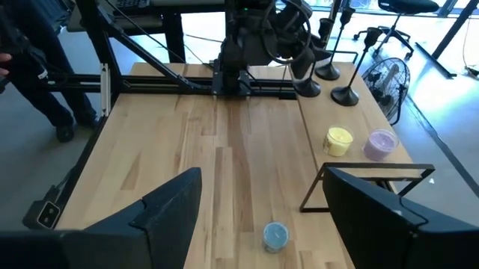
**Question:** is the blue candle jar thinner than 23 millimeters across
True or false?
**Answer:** False.

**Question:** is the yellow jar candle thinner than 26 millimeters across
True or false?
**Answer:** False.

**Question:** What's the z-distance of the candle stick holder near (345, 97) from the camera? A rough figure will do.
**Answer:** Approximately 583 millimeters.

